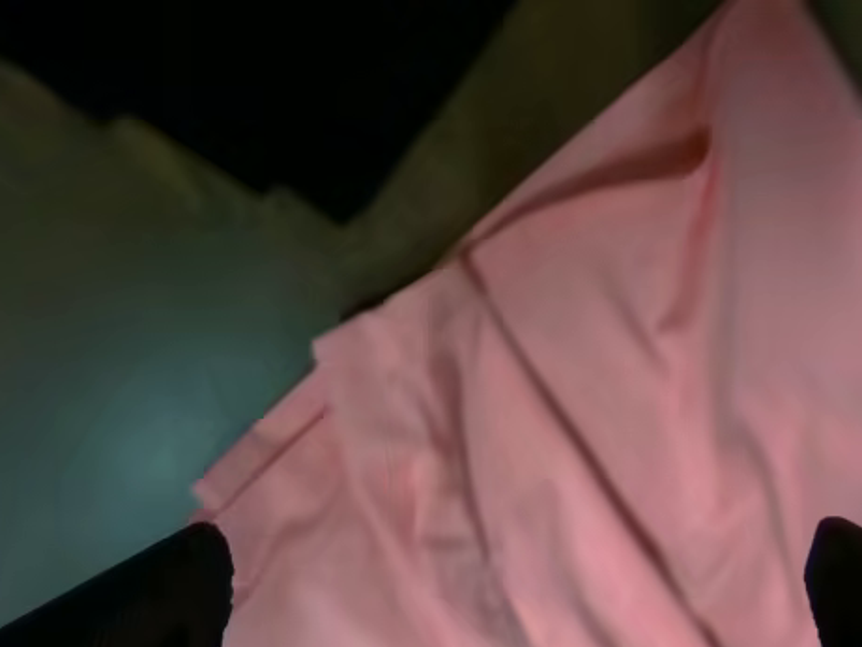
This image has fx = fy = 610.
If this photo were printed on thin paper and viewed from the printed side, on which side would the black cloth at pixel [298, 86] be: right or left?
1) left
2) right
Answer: 1
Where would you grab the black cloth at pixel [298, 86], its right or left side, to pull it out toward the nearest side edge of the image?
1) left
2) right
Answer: 1
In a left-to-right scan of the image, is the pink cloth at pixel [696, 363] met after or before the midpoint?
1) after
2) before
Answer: 1
